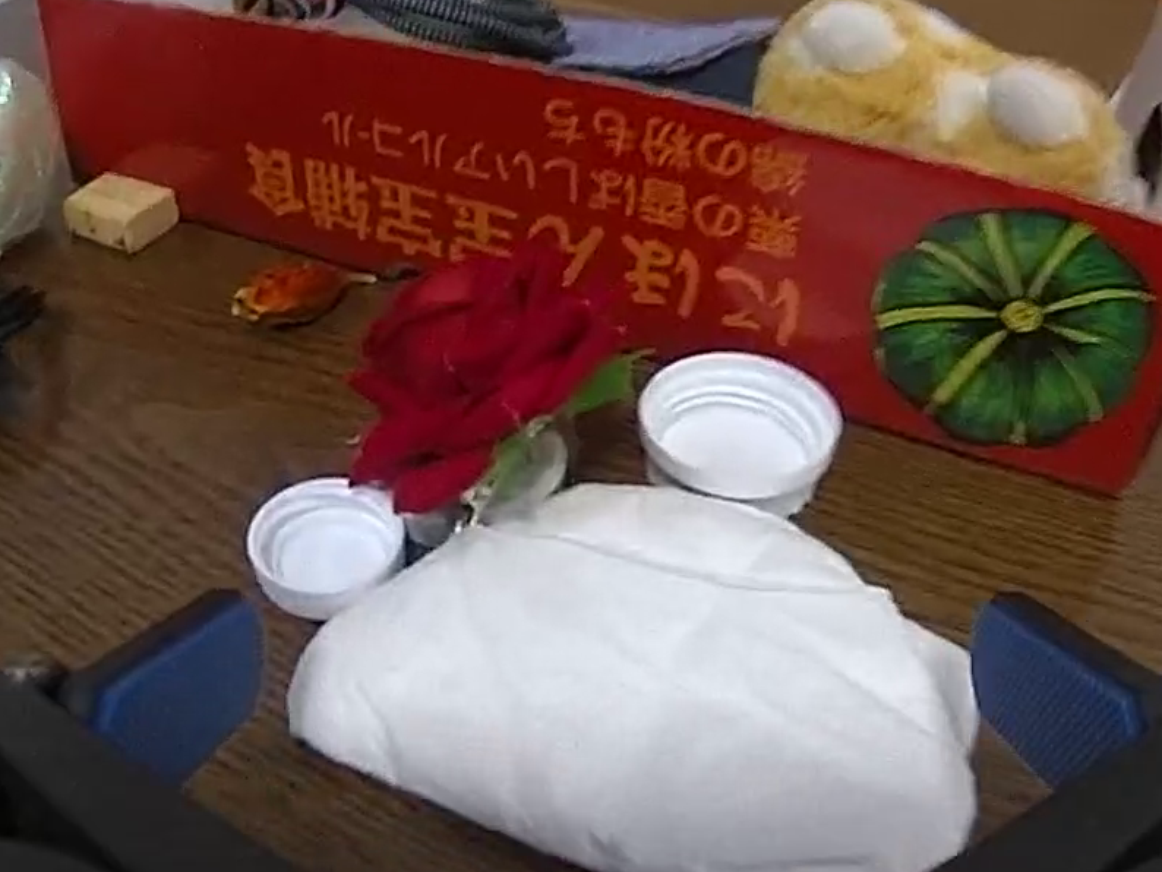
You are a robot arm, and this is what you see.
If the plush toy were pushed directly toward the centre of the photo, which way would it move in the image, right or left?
Left
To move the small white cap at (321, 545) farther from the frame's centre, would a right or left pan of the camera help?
Right
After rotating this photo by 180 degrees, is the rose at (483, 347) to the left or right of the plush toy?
Right
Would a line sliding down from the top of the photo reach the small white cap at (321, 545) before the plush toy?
No
